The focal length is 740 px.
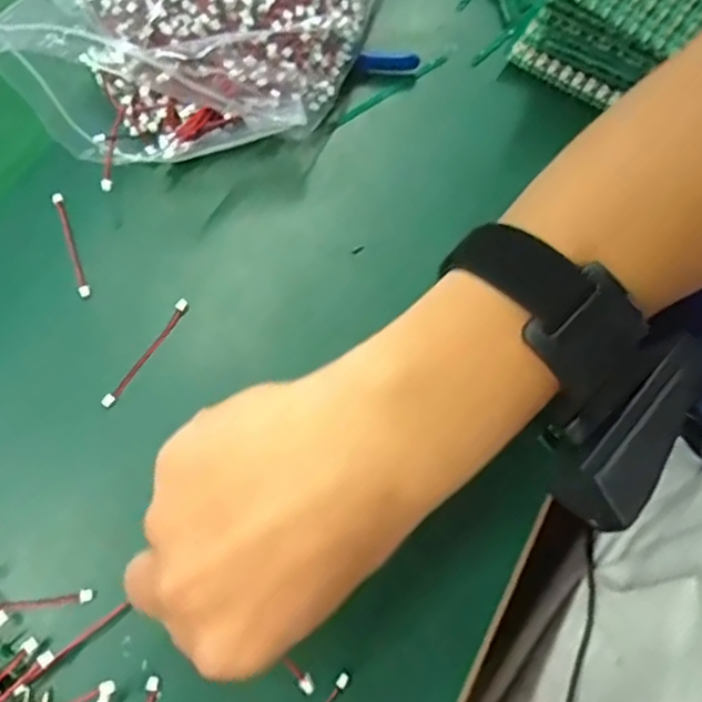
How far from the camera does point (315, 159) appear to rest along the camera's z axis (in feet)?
1.26

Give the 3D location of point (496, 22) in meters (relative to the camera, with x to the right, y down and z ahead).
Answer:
(0.086, -0.195, 0.420)

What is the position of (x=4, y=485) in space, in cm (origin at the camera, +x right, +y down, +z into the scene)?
(-14.8, 5.6, 32.3)

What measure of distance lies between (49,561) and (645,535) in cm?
35.4

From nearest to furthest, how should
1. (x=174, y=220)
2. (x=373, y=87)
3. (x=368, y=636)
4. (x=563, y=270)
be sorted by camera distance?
(x=563, y=270) < (x=368, y=636) < (x=174, y=220) < (x=373, y=87)

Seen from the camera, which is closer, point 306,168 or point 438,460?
point 438,460

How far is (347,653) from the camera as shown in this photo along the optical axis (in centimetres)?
32.8

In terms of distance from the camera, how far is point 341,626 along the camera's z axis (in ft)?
1.08

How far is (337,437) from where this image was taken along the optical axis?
225 millimetres

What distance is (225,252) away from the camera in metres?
0.36

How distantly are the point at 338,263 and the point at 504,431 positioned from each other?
0.512 feet

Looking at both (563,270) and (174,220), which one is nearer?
(563,270)

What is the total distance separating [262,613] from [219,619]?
0.01 m

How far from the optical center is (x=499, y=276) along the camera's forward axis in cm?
22.7

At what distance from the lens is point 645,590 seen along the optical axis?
44.0 centimetres

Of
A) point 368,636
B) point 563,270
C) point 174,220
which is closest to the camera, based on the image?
point 563,270

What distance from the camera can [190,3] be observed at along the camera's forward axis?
346 millimetres

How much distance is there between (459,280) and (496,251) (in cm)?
1.5

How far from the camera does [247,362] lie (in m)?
0.35

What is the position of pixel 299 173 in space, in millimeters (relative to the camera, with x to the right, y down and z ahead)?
(-27, -94, 380)

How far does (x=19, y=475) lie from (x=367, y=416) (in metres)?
0.18

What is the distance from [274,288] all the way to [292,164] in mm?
74

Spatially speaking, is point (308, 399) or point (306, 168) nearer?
point (308, 399)
